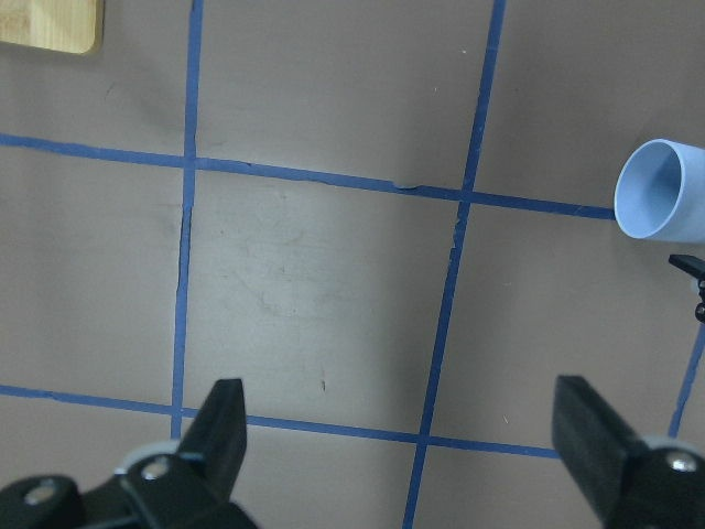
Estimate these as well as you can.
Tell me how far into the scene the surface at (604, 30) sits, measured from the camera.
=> ~41.5 centimetres
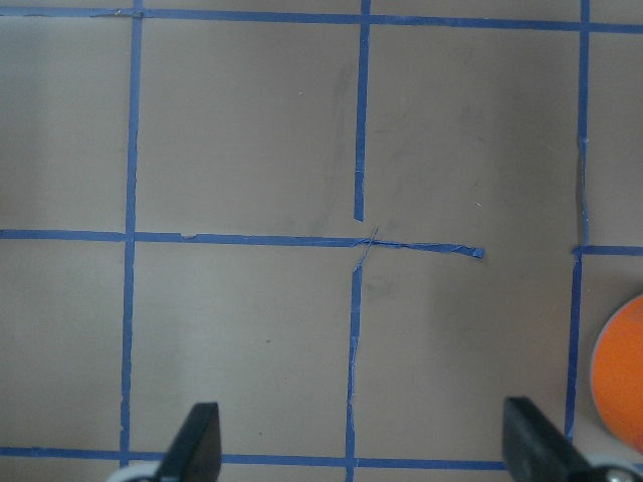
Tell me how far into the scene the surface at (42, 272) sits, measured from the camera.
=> ~50.4 centimetres
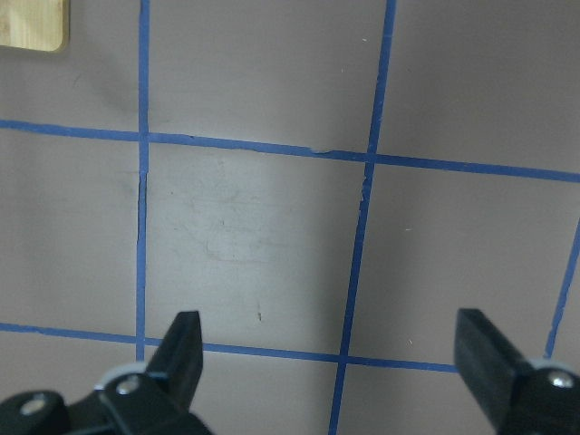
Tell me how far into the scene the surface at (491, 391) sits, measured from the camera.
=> ~11.7 centimetres
